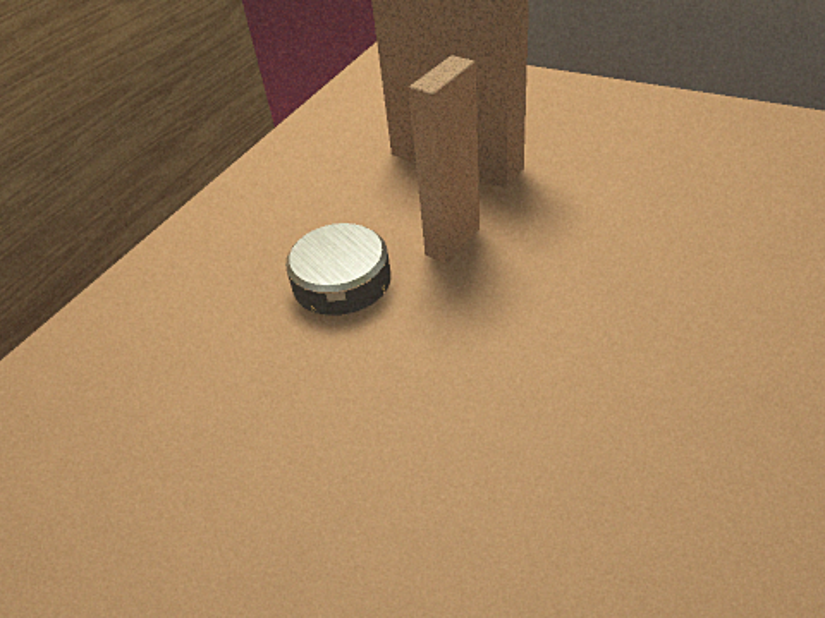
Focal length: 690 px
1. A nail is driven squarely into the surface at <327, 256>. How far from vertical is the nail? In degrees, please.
0
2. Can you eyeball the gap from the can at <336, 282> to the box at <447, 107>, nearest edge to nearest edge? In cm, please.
3.5
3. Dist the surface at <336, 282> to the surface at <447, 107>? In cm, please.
15.8
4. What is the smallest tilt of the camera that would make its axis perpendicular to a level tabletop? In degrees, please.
45
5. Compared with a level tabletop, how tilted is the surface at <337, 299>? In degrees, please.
89
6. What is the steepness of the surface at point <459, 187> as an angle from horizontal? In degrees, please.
90
